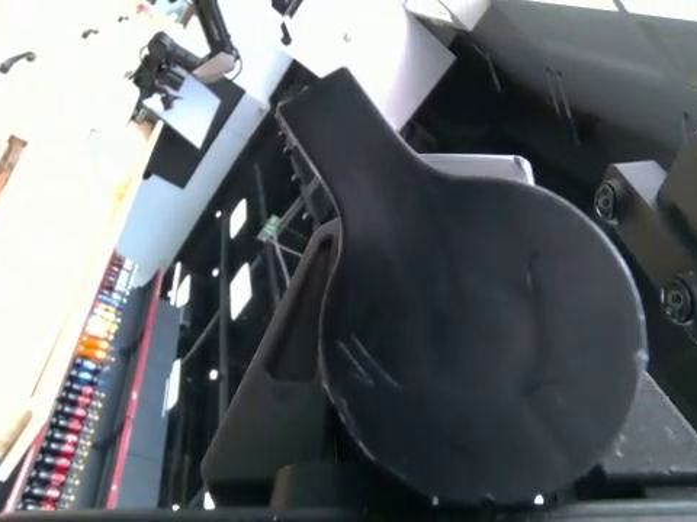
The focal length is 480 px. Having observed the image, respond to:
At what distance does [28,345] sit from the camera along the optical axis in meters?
0.883

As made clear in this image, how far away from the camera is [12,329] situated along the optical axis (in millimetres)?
895

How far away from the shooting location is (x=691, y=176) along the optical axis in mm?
175

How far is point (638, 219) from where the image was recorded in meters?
0.200

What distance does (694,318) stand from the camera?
17.1 centimetres

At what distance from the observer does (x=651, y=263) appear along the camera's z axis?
0.629 feet

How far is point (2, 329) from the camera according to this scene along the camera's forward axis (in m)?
0.886

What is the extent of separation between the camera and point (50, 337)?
36.25 inches

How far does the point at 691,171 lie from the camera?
175mm
